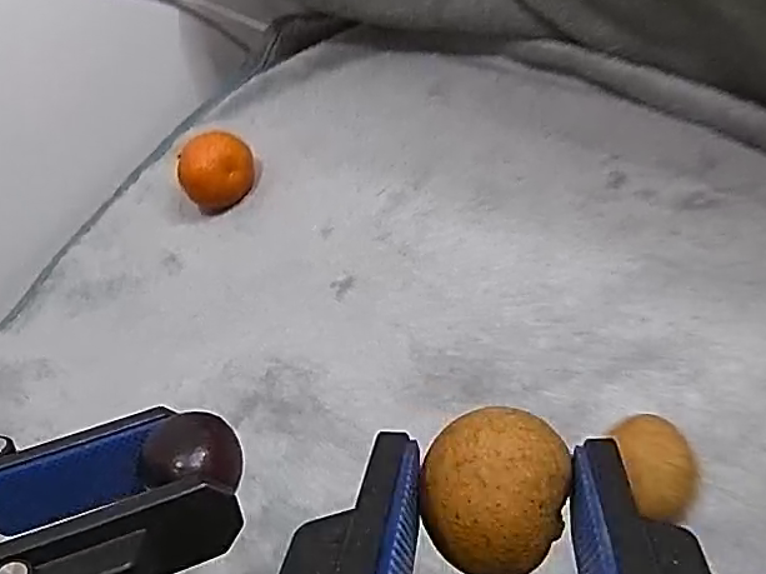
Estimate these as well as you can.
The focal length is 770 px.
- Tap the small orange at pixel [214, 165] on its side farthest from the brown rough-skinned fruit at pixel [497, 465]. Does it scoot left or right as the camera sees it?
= right
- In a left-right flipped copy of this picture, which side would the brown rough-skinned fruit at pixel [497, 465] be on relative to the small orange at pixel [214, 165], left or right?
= left
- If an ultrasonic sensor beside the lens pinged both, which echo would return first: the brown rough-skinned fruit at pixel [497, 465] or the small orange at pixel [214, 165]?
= the brown rough-skinned fruit
